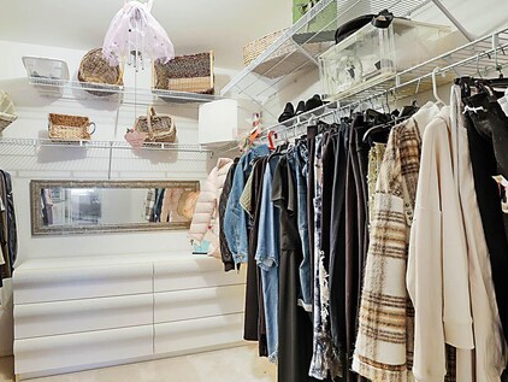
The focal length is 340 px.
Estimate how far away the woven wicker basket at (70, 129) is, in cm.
270.7
